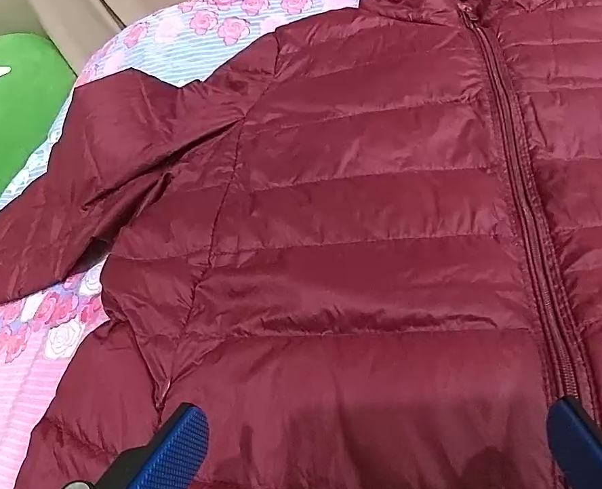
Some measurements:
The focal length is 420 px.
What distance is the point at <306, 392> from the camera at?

15.3 cm

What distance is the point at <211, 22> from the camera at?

40.5 cm

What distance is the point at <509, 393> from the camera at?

12.7 cm

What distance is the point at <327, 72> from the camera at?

33.1 cm

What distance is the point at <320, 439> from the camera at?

13.8 cm

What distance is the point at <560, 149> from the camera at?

21.0 cm

